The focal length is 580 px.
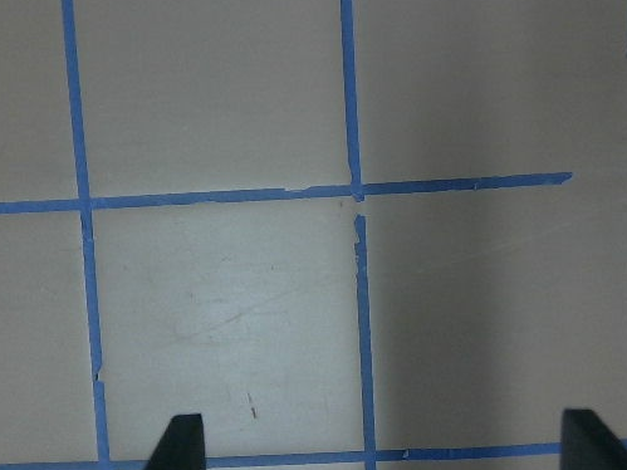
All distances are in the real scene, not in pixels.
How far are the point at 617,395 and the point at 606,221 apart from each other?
0.154 meters

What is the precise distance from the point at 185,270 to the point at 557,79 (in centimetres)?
36.0

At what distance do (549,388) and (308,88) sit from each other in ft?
1.104

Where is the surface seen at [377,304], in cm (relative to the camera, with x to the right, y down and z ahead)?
(5.6, 6.1, 51.2)

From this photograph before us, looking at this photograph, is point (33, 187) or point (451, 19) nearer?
point (451, 19)

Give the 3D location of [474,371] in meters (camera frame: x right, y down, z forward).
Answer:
(0.142, 0.120, 0.513)

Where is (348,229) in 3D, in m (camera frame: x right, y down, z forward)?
(0.031, -0.005, 0.506)

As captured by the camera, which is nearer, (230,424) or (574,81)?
(574,81)

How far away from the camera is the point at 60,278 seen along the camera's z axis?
0.526 m

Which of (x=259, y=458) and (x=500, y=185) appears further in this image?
(x=259, y=458)

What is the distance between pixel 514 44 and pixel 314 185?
207 mm

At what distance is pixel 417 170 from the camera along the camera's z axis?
49.8cm

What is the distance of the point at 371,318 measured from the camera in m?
0.513

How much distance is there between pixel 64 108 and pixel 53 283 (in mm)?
154

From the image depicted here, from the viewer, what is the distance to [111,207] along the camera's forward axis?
20.34 inches

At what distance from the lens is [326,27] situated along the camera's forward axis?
48.9 centimetres

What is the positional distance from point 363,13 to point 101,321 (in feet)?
1.160

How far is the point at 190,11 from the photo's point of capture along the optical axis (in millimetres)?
495

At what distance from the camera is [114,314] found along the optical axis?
52.7 cm

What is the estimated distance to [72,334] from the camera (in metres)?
0.531

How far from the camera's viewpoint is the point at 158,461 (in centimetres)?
12.4
